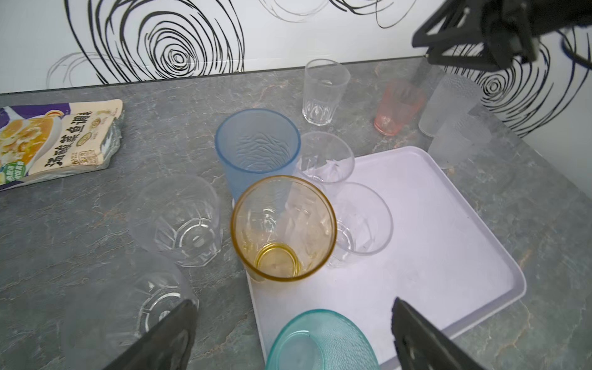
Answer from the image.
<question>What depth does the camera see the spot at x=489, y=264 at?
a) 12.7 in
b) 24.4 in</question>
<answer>a) 12.7 in</answer>
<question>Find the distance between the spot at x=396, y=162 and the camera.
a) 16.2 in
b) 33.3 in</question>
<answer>a) 16.2 in</answer>
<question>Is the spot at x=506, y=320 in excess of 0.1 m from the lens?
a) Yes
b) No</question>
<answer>a) Yes</answer>
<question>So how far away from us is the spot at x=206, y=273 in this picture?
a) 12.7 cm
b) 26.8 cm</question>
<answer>b) 26.8 cm</answer>
